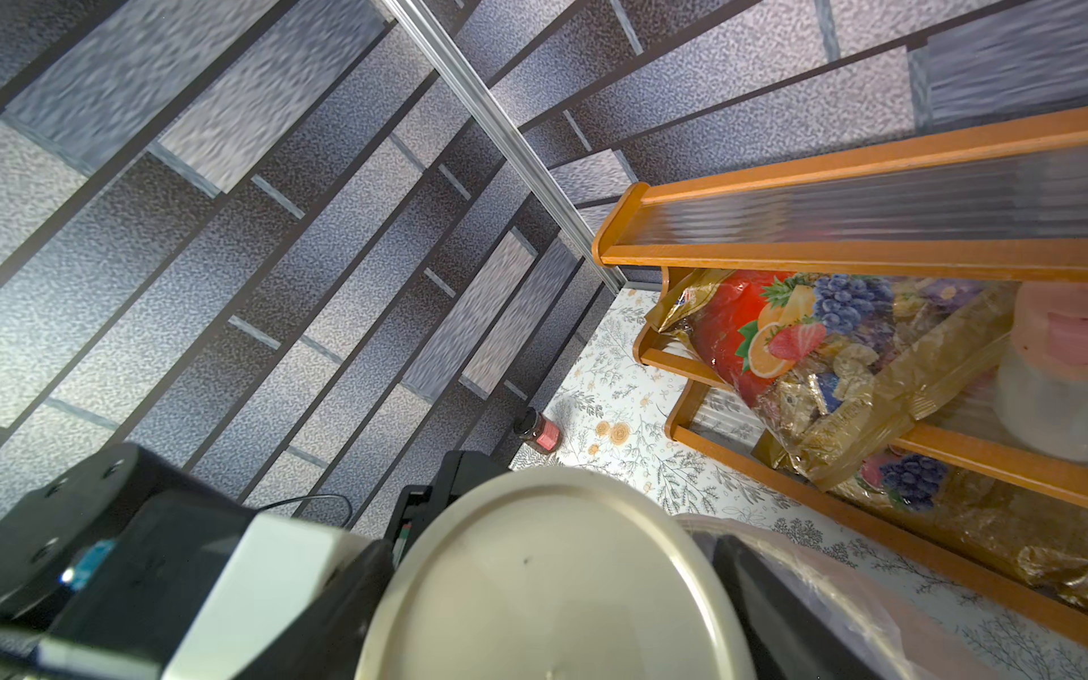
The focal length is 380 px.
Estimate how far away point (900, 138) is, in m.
0.368
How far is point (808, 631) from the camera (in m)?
0.066
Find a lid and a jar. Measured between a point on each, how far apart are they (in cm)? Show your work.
Lid: pixel (553, 579), depth: about 7.8 cm
Jar: pixel (534, 428), depth: about 68.2 cm
Offset across the image: about 10.1 cm
Depth offset = 68.2 - 7.8 = 60.4 cm
Straight-line distance = sqrt(offset across the image^2 + depth offset^2) = sqrt(10.1^2 + 60.4^2) = 61.2 cm
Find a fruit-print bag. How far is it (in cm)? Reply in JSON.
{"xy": [844, 355], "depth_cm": 29.8}
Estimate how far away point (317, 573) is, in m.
0.078
